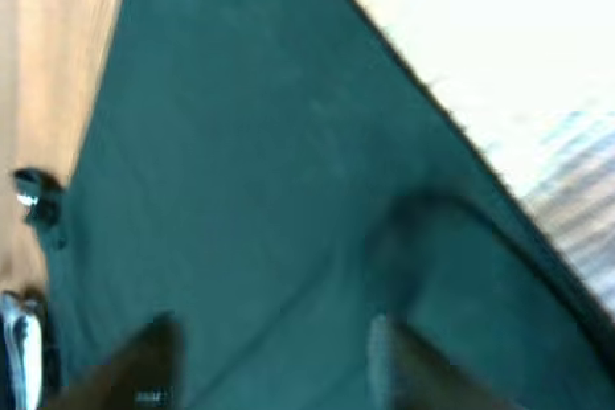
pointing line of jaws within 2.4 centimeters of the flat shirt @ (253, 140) yes
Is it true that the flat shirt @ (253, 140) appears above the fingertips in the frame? yes
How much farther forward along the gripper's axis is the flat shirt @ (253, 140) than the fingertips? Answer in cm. approximately 13 centimeters
